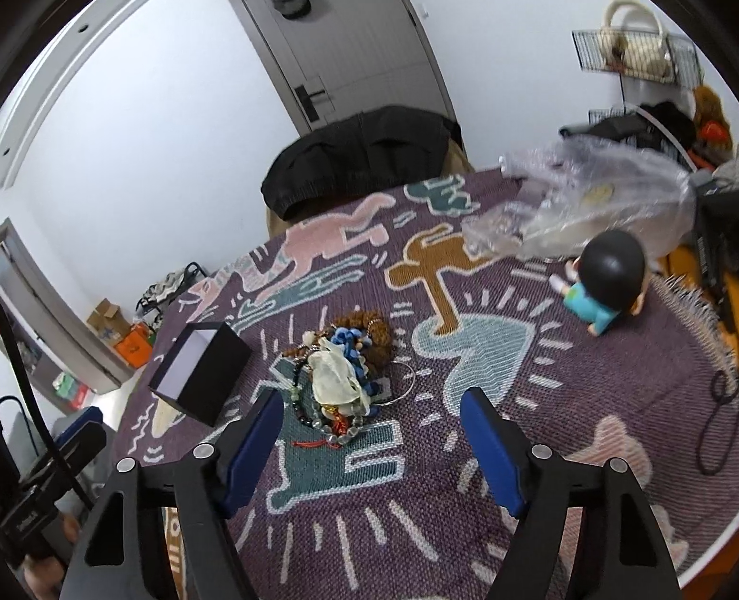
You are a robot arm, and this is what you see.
[request] The teal outfit at <591, 308> is further than the spot at <477, 544> by how much?
Options: 33mm | 132mm | 66mm
[reply] 66mm
[request] How far into the scene is the box at <204, 374>, counting from the camera?
Options: 287mm | 430mm
[reply] 287mm
[request] Range to the spot at <150, 230>?
Options: 3428mm | 1577mm
[reply] 1577mm
